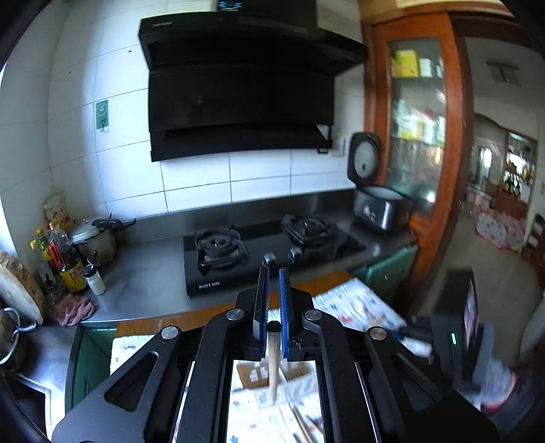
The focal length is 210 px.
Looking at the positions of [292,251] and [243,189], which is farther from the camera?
[243,189]

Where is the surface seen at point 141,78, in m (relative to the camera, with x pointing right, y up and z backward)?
(-0.595, 0.628, -0.632)

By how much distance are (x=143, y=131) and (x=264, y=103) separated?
0.555m

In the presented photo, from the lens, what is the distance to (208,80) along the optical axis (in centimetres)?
69.0

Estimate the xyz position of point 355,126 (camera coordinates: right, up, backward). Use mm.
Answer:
(499, 580, -1151)

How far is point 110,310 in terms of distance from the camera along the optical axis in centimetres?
48.9

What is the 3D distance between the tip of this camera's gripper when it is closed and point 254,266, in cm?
65.9

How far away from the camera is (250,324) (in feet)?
0.253

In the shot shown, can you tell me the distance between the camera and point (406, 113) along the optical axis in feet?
3.011

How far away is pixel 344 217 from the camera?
3.800 feet

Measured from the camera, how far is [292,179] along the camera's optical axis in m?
1.131

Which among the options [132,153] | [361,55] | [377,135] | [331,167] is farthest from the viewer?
[331,167]

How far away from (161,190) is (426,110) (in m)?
1.431

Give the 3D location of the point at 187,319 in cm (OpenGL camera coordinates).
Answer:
(-24.6, -27.9, -50.9)

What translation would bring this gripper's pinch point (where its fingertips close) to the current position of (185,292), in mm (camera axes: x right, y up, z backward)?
(-297, -206, -492)

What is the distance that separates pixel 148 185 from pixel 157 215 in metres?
0.153

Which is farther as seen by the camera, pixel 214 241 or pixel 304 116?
pixel 304 116

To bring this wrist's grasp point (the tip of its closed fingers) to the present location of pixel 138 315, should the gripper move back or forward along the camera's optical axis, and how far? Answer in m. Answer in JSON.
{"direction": "forward", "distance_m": 0.372}

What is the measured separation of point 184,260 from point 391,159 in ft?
4.105

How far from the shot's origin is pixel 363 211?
1.009m

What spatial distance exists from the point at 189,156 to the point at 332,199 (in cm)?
85.5

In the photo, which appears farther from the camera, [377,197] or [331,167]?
[331,167]

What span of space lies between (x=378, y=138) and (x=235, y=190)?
0.861 metres

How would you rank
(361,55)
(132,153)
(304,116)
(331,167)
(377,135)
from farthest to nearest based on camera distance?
1. (331,167)
2. (377,135)
3. (304,116)
4. (132,153)
5. (361,55)

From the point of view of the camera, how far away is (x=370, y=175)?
113.2cm

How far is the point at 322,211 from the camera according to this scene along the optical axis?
1.252 metres

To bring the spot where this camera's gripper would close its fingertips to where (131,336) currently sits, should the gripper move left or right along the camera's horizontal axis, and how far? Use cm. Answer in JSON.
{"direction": "left", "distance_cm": 39.3}
